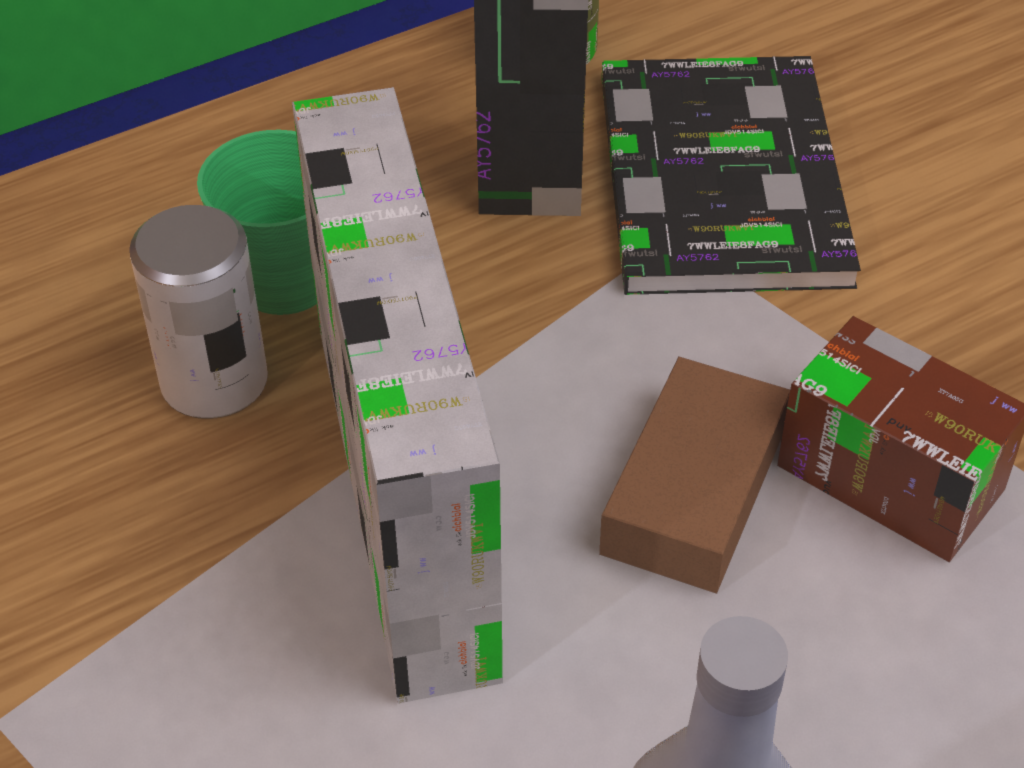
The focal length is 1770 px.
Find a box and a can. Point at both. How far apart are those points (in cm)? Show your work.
Box: at (694, 474), depth ≈ 99.4 cm
Can: at (200, 310), depth ≈ 99.9 cm
Difference across the image ≈ 29.4 cm
Depth difference = 99.9 - 99.4 = 0.5 cm
Straight-line distance = √(difference across the image² + depth difference²) = √(29.4² + 0.5²) = 29.4 cm
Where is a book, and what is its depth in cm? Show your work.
Location: (725, 177)
Opposite edges: (612, 177), (837, 171)
Size in pixels = √((837 - 612)² + (177 - 171)²) = 225 px
Physical size ≈ 15.3 cm
Depth = focal length · physical size / size in pixels = 1770 · 15.3 / 225 = 120.4 cm
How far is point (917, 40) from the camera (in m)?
1.319
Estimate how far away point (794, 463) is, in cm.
103.4
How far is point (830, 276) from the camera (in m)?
1.139
